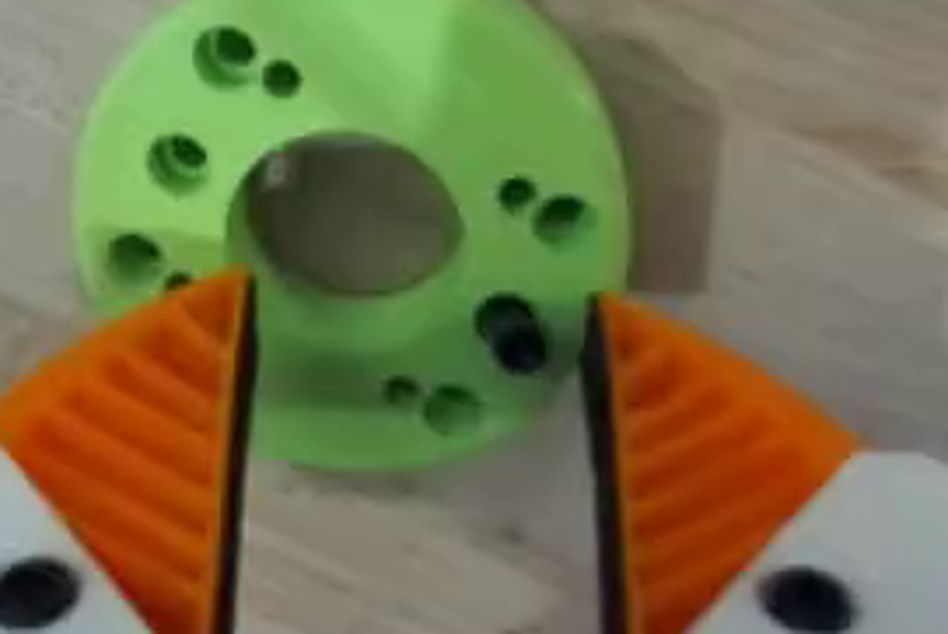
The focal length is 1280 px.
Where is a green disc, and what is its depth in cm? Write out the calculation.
Pixel: (355, 36)
Opposite edges: (163, 18), (561, 381)
Span in pixels = √((561 - 163)² + (381 - 18)²) = 539 px
Physical span ≈ 8.5 cm
Depth = focal length · physical span / span in pixels = 1280 · 8.5 / 539 = 20.2 cm
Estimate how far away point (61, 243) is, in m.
0.231
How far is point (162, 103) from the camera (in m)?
0.196
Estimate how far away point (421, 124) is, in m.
0.194
